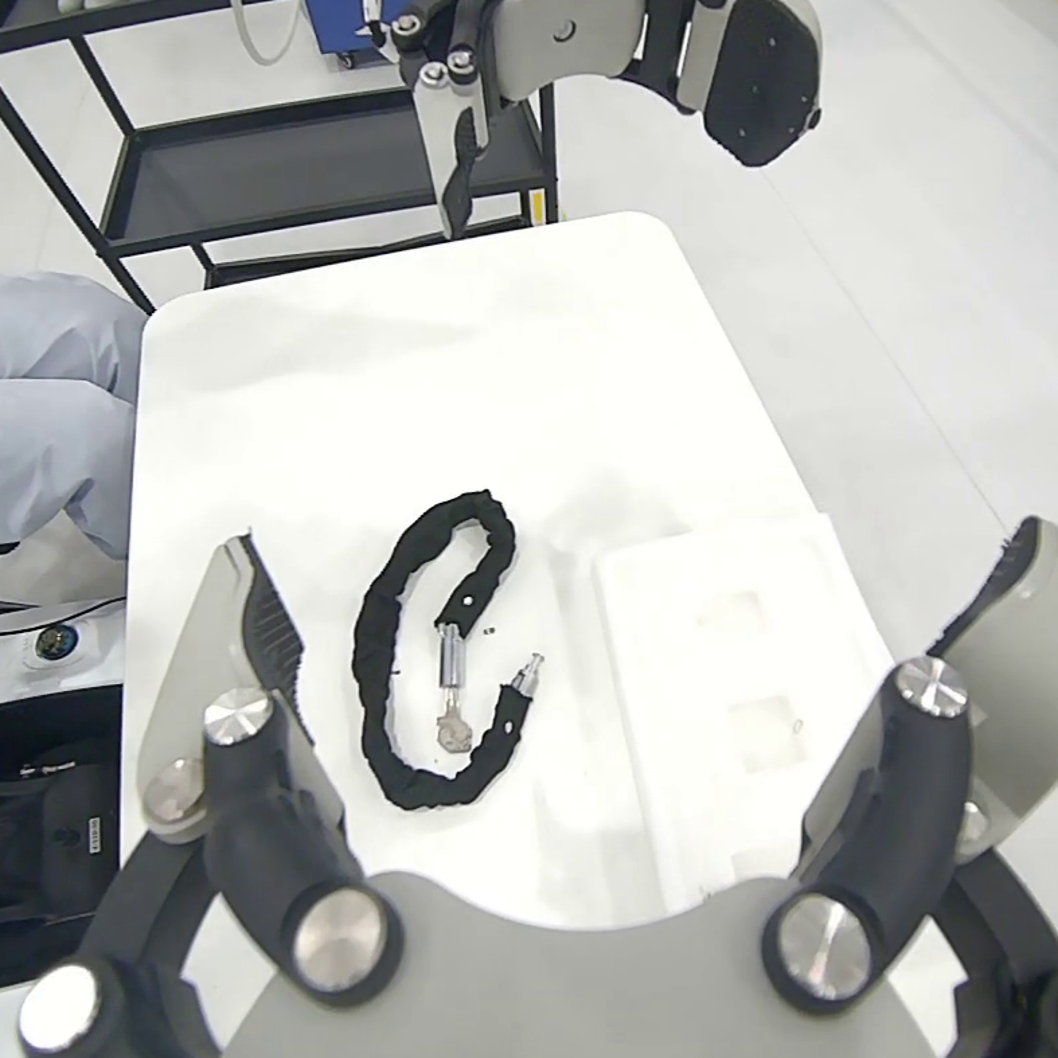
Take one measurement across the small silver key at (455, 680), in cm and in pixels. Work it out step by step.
True size ≈ 9.6 cm
Edge pixels: (455, 627), (455, 753)
Size in pixels = 753 − 627 = 126 px
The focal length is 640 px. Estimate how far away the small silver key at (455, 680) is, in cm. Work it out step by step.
Depth = focal length × true size / size in pixels = 640 × 9.6 / 126 = 48.8 cm
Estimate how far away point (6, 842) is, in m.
0.696
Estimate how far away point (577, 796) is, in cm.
47.1
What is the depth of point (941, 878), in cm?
6.6
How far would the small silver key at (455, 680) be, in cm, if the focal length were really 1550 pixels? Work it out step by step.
Depth = focal length × true size / size in pixels = 1550 × 9.6 / 126 = 118.1 cm
